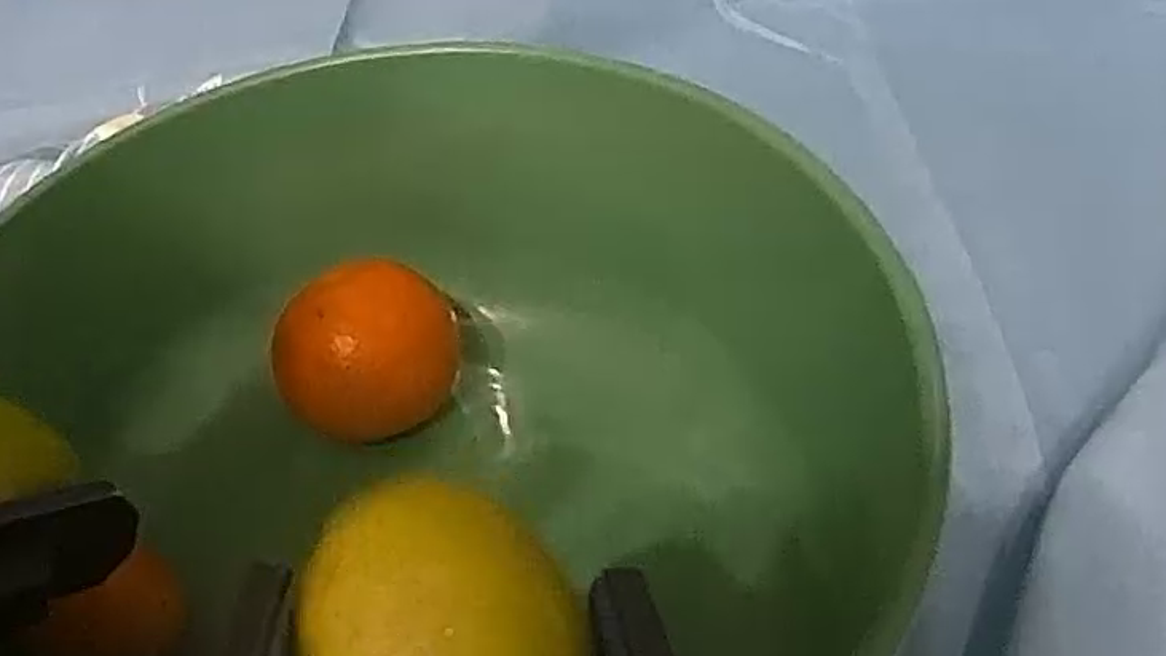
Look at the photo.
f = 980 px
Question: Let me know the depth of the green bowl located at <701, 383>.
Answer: 22.6 centimetres

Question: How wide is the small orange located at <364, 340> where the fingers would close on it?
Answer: 4.6 centimetres

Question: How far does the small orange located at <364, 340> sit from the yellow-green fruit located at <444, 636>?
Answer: 13.6 centimetres

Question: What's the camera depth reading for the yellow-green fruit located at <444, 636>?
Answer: 9.4 centimetres

